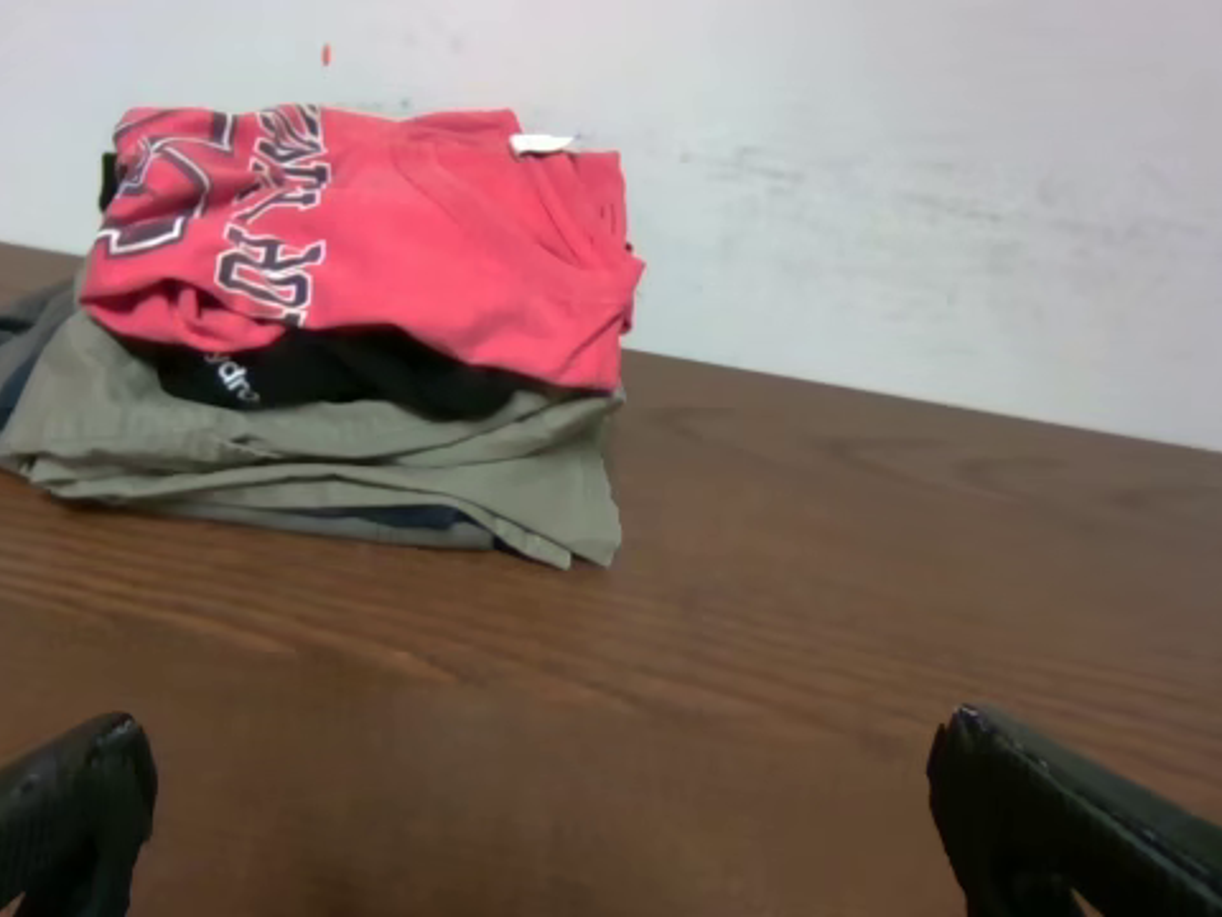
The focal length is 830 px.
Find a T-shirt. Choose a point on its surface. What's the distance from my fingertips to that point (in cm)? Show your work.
Where the fingertips would meet: pixel (538, 752), depth ≈ 9.5 cm
T-shirt: pixel (311, 217), depth ≈ 36.5 cm
Forward = object depth - fingertip depth = 36.5 - 9.5 = 27.0 cm
Right of the fingertips ≈ -10.3 cm
Down from the fingertips ≈ -14.1 cm
Total distance = √(forward² + right² + down²) = √(27.0² + (-10.3)² + (-14.1)²) = 32.2 cm
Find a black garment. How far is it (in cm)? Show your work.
Location: (344, 365)
Opposite edges: (140, 358), (531, 379)
Size in the image = √((531 - 140)² + (379 - 358)²) = 392 px
True size ≈ 17.1 cm
Depth = focal length × true size / size in the image = 830 × 17.1 / 392 = 36.2 cm
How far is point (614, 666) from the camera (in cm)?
34.7
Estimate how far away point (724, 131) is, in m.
0.55
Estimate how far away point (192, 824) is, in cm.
25.8
